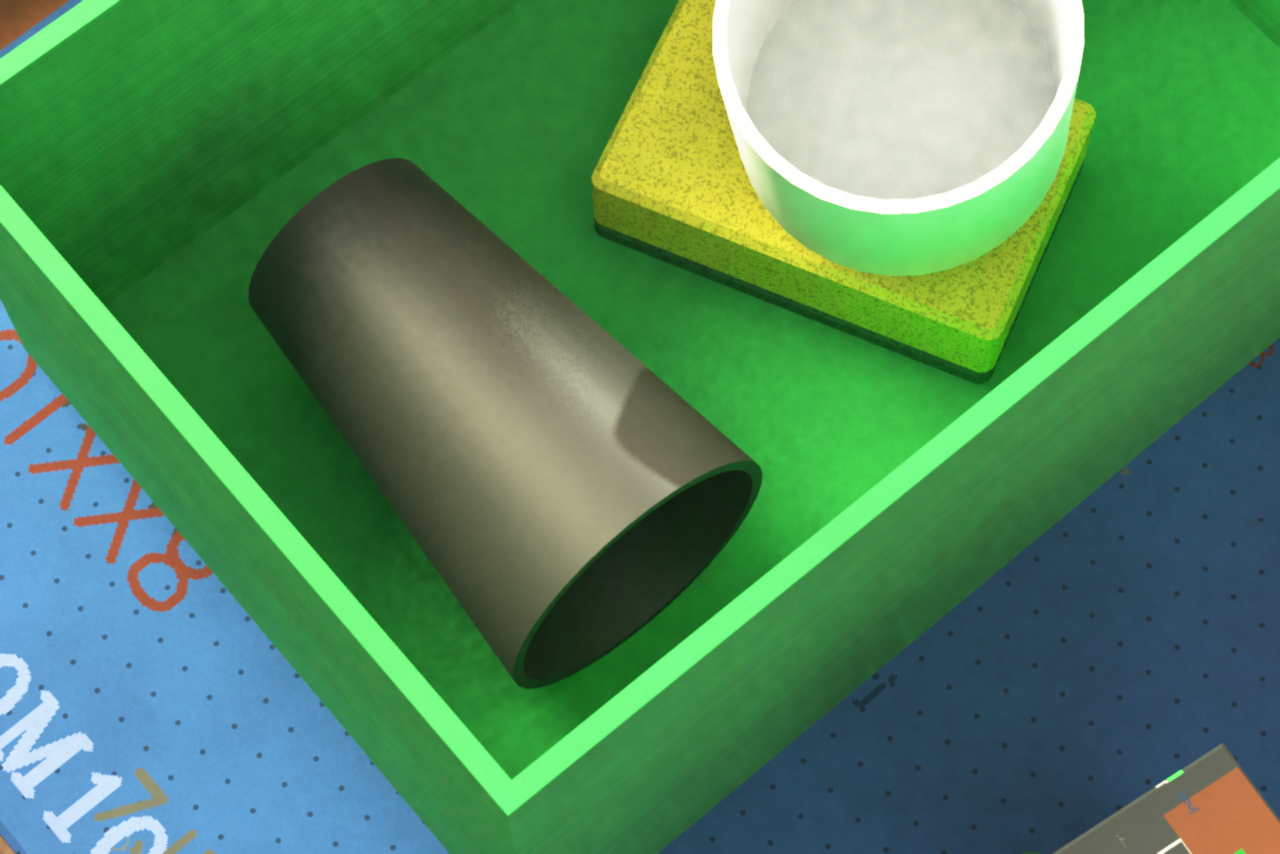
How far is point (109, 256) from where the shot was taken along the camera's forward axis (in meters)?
0.750

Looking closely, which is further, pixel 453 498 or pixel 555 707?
pixel 555 707

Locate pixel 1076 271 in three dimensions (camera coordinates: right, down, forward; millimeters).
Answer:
(109, -39, 768)

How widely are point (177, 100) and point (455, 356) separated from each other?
0.094m

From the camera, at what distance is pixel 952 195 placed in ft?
2.167

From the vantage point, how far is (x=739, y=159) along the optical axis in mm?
749

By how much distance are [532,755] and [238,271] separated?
0.147m

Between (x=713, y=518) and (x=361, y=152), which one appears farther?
(x=361, y=152)

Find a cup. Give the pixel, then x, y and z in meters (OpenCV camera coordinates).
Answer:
(499,420), at (-0.031, -0.001, 0.680)

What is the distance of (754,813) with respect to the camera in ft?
2.360

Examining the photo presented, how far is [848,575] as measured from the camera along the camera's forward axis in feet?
2.102

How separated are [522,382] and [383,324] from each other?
1.43 inches

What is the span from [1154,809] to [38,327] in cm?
27.6

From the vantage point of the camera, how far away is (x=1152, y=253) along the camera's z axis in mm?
770

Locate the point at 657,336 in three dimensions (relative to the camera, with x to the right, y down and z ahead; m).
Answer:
(0.004, -0.022, 0.763)

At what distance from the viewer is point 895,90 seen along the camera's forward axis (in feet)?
2.420

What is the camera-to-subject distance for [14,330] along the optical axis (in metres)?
0.769

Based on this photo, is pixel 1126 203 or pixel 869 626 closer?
pixel 869 626
